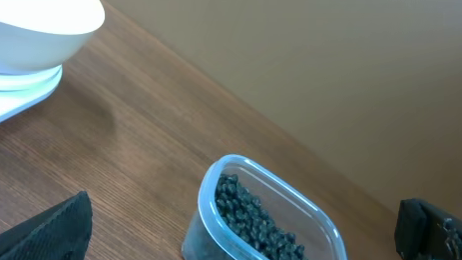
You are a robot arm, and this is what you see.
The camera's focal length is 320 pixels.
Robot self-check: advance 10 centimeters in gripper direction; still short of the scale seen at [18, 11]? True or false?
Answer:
True
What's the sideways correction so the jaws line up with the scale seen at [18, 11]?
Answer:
It comes to 24.5 centimeters left.
